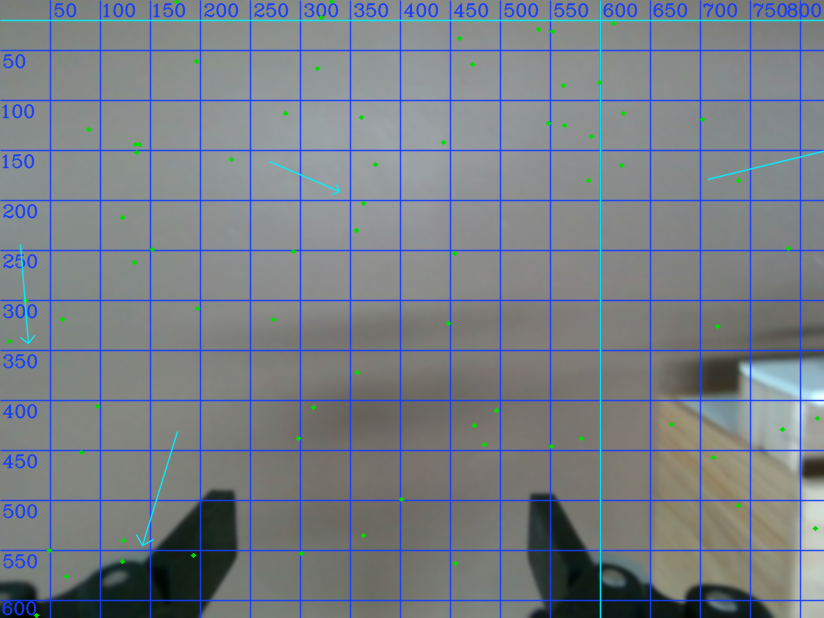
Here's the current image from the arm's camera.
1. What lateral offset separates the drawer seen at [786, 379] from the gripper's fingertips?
right by 0.320 m
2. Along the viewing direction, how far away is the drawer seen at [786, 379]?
approximately 0.415 m
